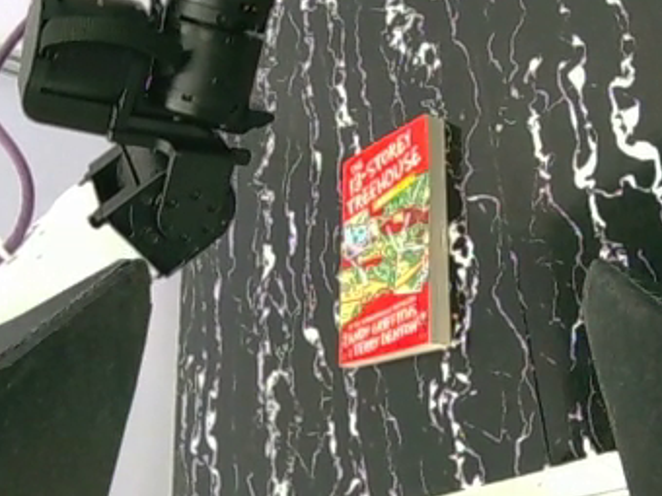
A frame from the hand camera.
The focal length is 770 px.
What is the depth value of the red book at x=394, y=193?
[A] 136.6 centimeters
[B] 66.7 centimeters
B
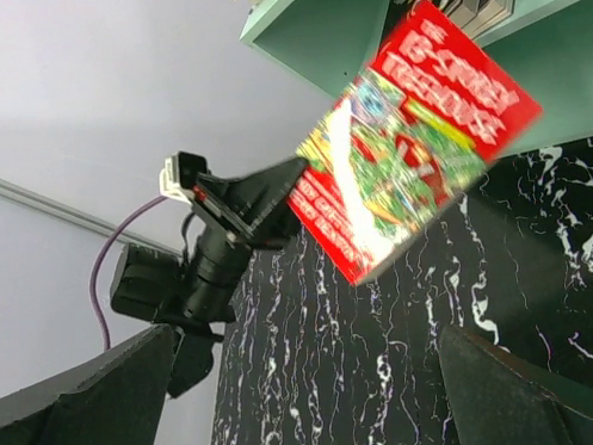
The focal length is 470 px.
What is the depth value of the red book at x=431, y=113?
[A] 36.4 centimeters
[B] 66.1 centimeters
A
